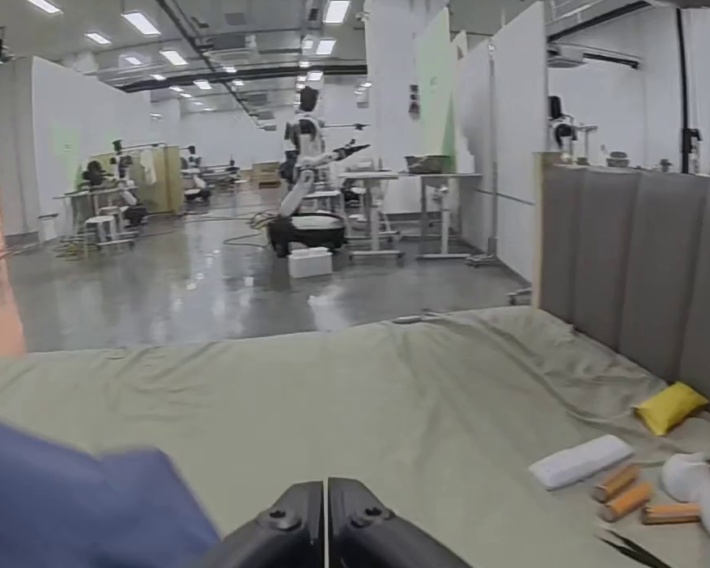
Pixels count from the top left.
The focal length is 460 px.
The spot at 170,48 is at a depth of 6.52 meters.
Along the camera's viewing axis, the spot at 181,2 is 6.44 meters out.
In this image, the depth of the spot at 55,234 is roughly 5.73 meters.
Taking depth into account, the spot at 195,303 and the spot at 130,121 are 4.82 meters apart.
Between the spot at 181,2 and the spot at 170,48, the distance is 0.88 meters.
